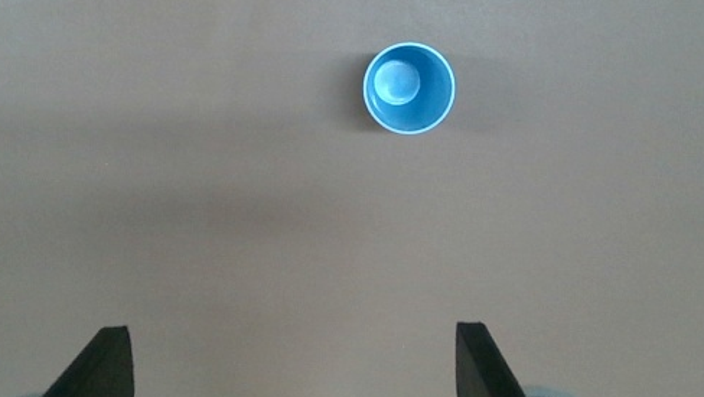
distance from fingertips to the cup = 43.8 cm
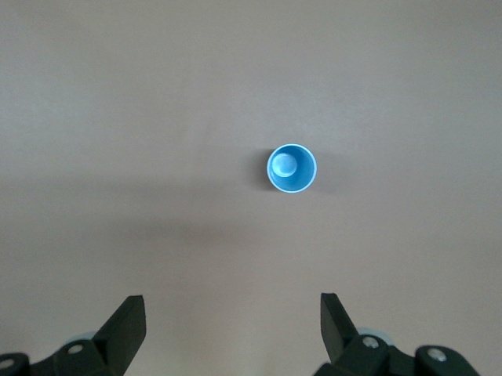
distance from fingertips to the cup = 44.5 cm
